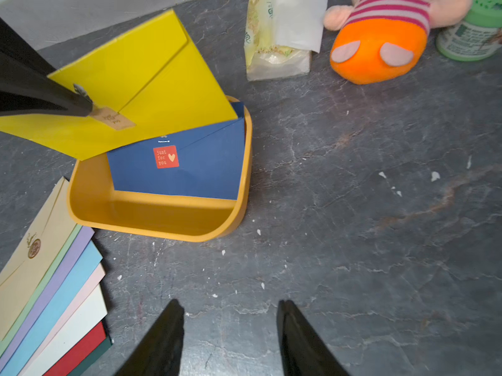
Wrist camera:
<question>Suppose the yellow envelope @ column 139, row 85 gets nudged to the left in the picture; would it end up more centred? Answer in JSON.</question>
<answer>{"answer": "no"}</answer>
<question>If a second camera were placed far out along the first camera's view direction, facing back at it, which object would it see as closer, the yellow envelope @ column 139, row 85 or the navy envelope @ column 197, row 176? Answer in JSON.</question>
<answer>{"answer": "the navy envelope"}</answer>
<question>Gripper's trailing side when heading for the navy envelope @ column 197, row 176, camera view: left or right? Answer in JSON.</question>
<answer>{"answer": "right"}</answer>
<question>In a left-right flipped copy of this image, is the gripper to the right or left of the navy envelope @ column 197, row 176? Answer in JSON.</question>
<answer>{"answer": "left"}</answer>
